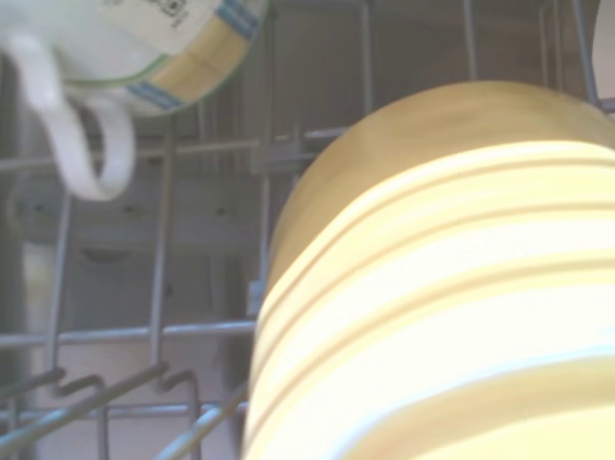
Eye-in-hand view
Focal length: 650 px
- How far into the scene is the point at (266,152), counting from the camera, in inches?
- 8.4 inches.
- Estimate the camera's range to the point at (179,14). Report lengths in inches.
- About 6.4 inches from the camera.
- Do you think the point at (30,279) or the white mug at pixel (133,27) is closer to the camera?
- Going with the white mug at pixel (133,27).
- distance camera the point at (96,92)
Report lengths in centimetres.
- Close to 17.5 centimetres.
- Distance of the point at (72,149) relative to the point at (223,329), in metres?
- Somewhere around 0.066 metres.
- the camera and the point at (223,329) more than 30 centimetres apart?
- No.
